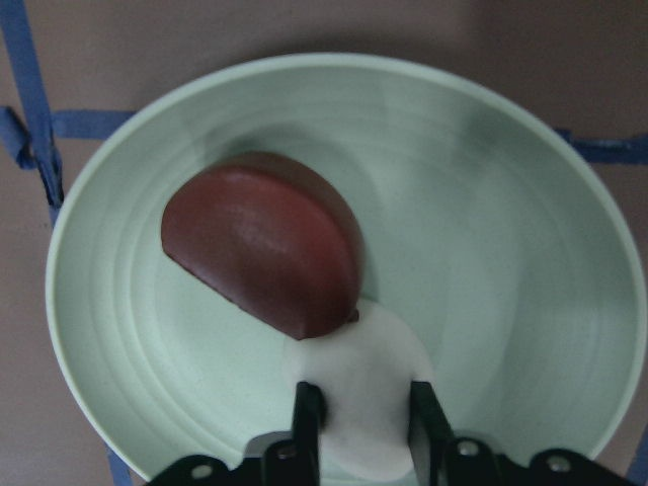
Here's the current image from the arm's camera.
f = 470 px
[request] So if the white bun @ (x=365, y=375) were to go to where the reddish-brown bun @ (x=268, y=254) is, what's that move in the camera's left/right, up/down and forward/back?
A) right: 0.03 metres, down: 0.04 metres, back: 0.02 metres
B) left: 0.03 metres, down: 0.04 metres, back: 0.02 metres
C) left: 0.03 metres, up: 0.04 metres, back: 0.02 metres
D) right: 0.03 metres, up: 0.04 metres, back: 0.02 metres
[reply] C
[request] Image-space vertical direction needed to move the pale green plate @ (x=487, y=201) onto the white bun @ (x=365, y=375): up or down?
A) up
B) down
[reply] B
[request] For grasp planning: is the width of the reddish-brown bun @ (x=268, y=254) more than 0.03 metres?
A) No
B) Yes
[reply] B
